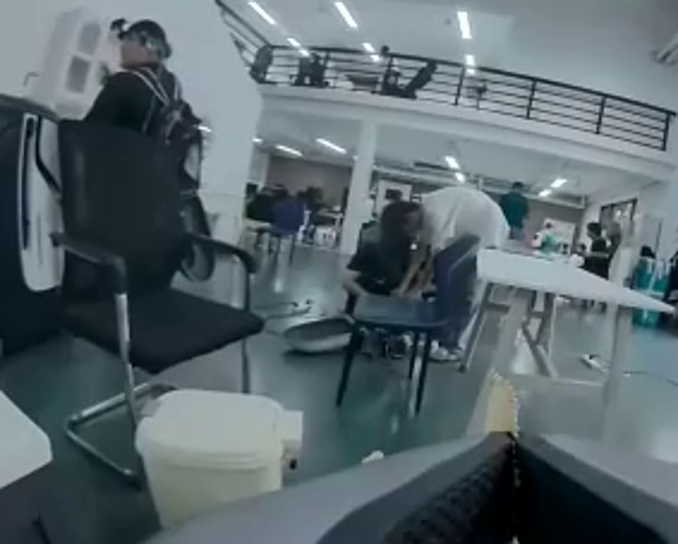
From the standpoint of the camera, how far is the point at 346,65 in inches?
243.71

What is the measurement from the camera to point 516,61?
4973mm

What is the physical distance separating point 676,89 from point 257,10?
7.680m

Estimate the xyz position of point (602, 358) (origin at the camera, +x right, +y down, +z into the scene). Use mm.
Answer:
(1934, 713, 2217)

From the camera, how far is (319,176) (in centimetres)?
699.6

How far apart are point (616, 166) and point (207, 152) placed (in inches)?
221.02

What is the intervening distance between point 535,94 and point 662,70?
2293 mm

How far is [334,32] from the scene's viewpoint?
6237 mm

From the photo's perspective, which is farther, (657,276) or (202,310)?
(657,276)

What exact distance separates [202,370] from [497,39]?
6268 mm

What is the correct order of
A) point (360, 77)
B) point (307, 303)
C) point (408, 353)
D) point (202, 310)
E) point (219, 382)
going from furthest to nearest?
point (360, 77) → point (307, 303) → point (408, 353) → point (219, 382) → point (202, 310)

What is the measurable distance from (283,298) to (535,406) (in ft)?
7.070

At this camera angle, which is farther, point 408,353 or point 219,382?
point 408,353

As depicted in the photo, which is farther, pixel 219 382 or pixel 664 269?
pixel 664 269

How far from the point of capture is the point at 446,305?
1.491 meters

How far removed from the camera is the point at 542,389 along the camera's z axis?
2.990ft

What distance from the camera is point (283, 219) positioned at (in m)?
4.695

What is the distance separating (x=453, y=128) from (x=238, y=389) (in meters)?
5.067

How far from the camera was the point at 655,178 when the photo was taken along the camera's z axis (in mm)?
4011

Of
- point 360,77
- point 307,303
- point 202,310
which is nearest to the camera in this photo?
point 202,310

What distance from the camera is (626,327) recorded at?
0.805 m

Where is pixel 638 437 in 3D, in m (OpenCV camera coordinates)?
(1.306, 0.833, 1.209)

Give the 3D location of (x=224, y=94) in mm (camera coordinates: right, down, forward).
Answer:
(-1400, -1931, 4124)
